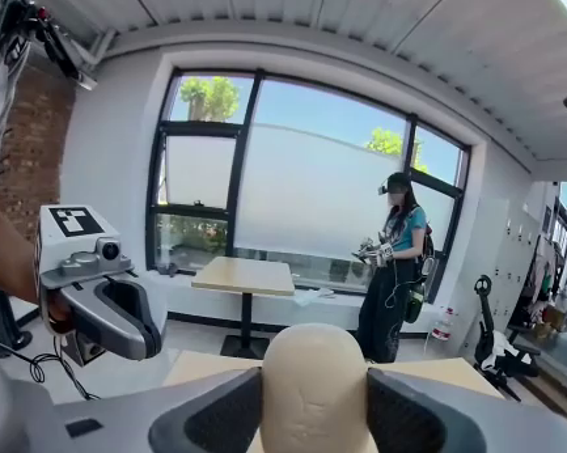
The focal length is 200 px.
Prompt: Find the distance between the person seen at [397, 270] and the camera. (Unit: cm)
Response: 127.1 cm

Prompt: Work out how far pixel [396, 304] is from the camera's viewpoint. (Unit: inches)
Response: 49.0 in

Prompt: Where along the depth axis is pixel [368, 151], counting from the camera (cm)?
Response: 199.6 cm

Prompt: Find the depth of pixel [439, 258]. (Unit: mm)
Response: 2024 mm

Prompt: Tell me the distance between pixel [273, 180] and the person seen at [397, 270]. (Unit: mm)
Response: 1422 mm

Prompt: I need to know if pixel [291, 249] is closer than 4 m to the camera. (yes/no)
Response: yes

